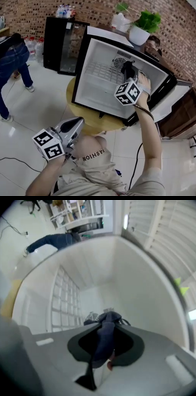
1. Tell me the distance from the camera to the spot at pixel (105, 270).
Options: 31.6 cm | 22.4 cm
22.4 cm
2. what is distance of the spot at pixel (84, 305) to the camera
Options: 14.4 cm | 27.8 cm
27.8 cm
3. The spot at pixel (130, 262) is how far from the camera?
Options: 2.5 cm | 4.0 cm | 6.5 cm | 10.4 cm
10.4 cm
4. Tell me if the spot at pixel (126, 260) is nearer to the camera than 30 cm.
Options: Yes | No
Yes
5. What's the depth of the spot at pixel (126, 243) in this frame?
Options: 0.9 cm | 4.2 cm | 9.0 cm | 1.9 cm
9.0 cm
